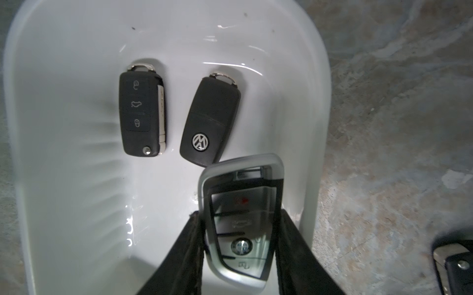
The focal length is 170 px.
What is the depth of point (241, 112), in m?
0.13
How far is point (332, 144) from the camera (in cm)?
13.3
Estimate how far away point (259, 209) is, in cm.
7.6
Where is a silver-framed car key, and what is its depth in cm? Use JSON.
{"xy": [142, 86], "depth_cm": 12.7}
